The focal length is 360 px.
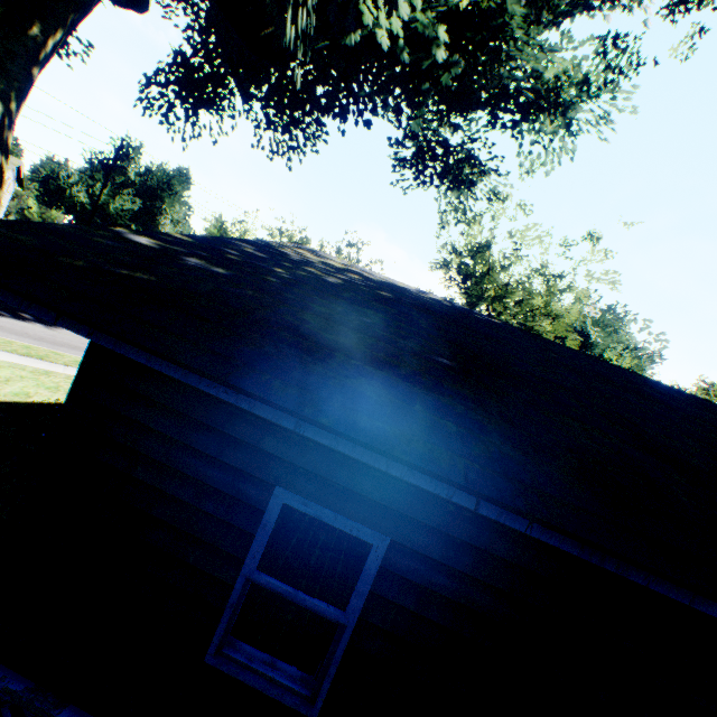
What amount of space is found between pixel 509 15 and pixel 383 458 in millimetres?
19495

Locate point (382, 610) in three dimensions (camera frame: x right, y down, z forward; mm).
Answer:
(196, 2043, 2912)

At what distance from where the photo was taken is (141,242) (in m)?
3.57

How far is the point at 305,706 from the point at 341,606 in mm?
3105

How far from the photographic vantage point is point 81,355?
16.8 m

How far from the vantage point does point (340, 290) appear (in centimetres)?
481

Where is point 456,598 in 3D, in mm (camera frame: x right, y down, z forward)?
(782, 1918, 2861)

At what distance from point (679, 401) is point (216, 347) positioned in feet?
24.6

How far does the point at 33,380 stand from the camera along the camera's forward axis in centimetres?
1195

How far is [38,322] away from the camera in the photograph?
1948 cm

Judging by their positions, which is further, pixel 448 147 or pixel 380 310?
pixel 448 147

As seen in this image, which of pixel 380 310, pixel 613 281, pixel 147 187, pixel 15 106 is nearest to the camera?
pixel 380 310

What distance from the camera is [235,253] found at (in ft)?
15.4

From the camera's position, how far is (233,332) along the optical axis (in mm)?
2287

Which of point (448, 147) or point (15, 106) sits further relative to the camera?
point (448, 147)

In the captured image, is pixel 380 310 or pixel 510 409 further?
pixel 380 310

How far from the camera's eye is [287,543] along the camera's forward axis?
6.90m

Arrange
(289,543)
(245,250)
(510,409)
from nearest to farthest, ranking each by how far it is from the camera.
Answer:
(510,409)
(245,250)
(289,543)

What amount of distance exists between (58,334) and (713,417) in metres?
25.1

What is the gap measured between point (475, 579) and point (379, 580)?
0.77m

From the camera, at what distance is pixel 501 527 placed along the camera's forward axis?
2852mm

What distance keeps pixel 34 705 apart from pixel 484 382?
4733mm

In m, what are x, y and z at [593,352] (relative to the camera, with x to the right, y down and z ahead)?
(43.90, -1.15, 67.06)
